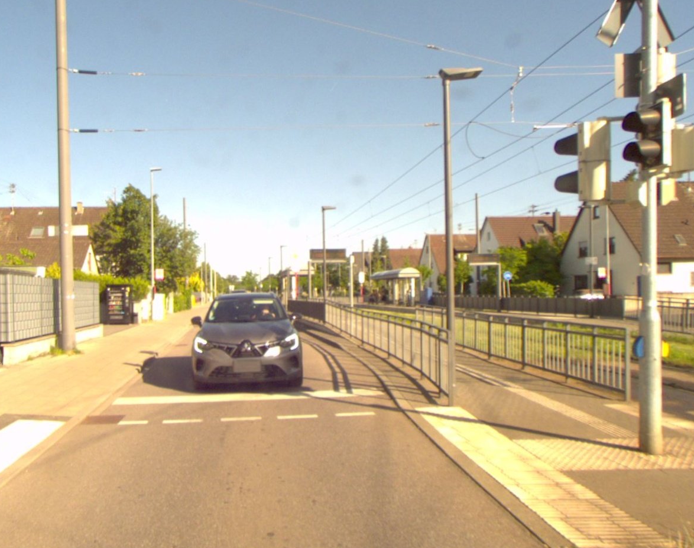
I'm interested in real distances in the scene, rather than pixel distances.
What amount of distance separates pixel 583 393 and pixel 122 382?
7.82 metres

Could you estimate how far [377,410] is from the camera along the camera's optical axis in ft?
25.1

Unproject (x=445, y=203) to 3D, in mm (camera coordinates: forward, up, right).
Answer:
(7935, 957, 1237)

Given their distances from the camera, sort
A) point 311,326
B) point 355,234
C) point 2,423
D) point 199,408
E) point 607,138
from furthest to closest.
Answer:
point 355,234 → point 311,326 → point 199,408 → point 2,423 → point 607,138

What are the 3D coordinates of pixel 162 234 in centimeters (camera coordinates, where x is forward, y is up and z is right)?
(3815, 297, -1398)

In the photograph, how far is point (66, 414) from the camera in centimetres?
696

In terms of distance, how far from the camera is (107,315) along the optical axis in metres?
25.2

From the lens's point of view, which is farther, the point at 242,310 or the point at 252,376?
the point at 242,310

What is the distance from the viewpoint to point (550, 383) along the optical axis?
9918mm

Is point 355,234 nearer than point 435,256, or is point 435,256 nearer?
point 355,234

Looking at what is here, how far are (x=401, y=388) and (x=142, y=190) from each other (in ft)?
118

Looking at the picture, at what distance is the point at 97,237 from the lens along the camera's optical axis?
38.8 metres

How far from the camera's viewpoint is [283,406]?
7.81 m

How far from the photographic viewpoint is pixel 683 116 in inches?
206

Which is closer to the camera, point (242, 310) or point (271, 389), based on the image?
point (271, 389)

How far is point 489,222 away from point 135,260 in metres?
41.4

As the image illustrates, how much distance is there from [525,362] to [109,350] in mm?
10532

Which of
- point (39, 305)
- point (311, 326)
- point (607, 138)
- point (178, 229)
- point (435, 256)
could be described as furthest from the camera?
point (435, 256)

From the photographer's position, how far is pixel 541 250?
164 feet

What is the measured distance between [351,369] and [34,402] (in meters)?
6.22

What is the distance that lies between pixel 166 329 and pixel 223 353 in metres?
17.3

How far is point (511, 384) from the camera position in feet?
31.6

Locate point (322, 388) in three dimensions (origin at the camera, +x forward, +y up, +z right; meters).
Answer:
(9.30, -1.98, -0.52)
